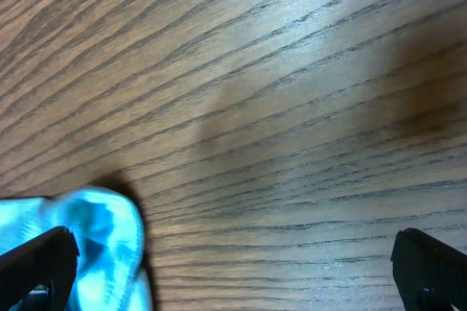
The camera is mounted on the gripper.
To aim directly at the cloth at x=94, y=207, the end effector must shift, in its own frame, down.
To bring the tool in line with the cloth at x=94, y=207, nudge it left.
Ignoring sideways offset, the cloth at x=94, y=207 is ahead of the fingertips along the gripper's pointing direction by 2.7in.
